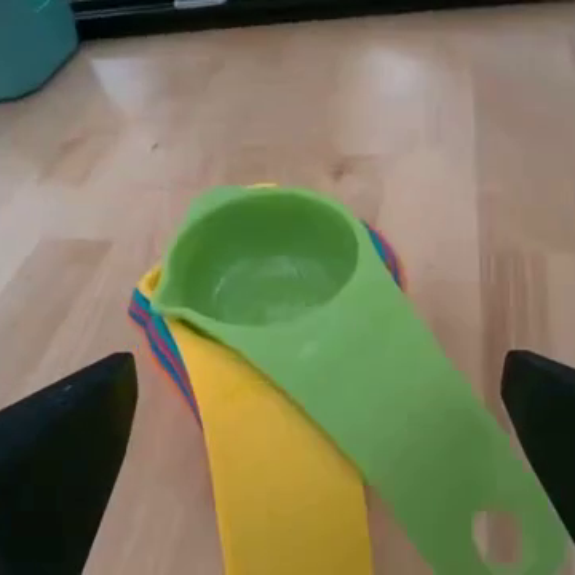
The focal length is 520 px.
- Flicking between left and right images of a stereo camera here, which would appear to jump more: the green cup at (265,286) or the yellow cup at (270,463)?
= the yellow cup
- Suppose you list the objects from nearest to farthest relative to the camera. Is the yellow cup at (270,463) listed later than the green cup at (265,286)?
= no
